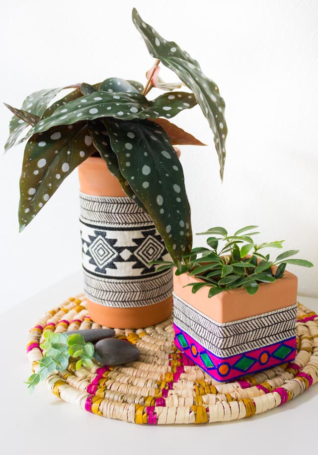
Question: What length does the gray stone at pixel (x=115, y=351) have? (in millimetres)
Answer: 52mm

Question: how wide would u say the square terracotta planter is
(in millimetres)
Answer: 97mm

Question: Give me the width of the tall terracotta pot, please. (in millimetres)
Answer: 103mm

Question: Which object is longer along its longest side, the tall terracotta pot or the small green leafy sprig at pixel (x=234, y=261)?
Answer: The tall terracotta pot

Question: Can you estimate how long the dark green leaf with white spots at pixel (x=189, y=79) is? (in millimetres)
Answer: 207mm

